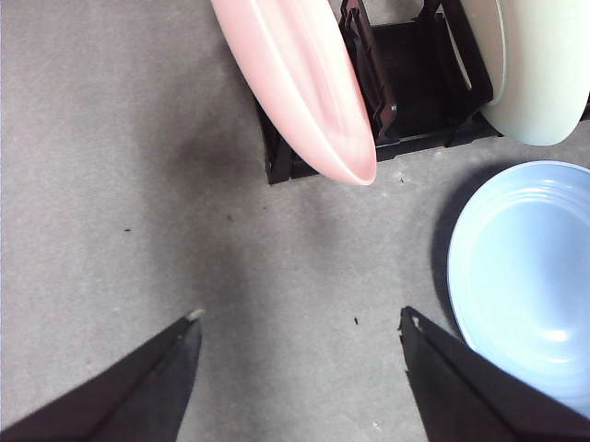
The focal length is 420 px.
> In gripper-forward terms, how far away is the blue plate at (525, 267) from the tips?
Still 206 mm.
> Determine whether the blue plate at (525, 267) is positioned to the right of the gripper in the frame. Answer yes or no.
yes
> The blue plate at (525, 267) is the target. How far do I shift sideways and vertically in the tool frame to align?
The gripper should go 183 mm to the right and 85 mm down.
